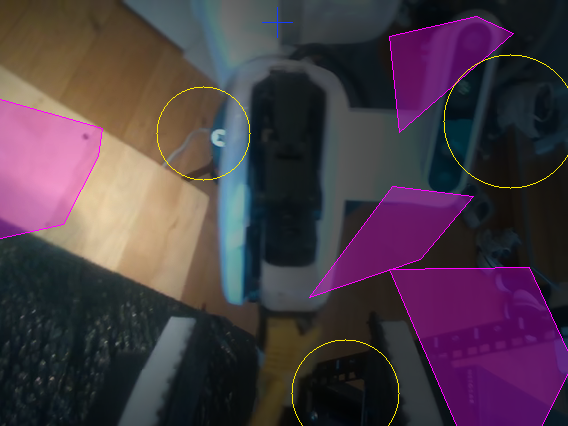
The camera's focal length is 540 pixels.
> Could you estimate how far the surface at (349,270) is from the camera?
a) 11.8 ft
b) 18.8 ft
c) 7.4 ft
c
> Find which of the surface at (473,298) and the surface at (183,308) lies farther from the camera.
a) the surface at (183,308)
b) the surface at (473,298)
b
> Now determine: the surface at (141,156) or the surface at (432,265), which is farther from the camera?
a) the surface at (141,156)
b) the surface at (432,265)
b
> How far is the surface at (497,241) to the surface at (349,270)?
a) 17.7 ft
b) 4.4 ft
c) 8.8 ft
b
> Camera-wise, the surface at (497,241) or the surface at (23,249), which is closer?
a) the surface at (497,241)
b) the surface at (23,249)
b
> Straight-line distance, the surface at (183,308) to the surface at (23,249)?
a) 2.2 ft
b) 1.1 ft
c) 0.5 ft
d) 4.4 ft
c
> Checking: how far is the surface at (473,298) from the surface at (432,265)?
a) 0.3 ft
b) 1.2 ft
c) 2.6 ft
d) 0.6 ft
b
